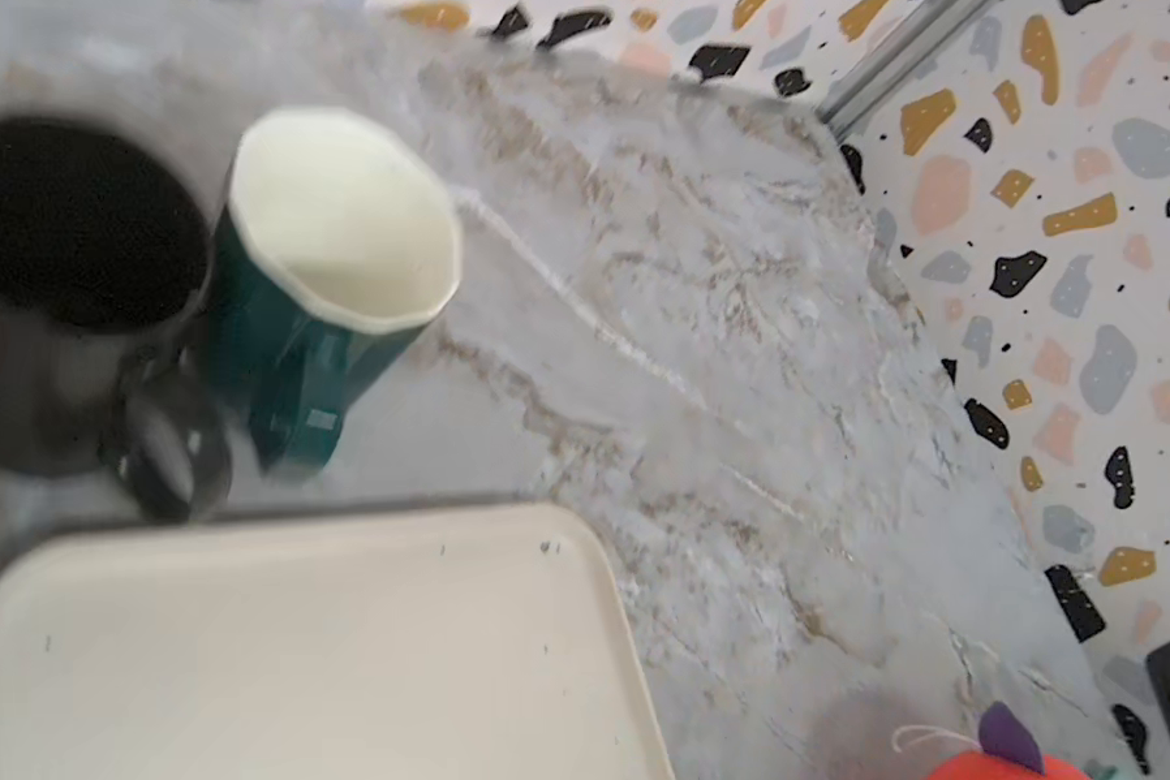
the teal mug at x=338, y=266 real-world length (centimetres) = 12
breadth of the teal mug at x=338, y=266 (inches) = 3
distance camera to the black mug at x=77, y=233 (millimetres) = 310
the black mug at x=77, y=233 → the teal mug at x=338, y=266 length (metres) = 0.09
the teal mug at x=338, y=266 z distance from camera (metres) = 0.35
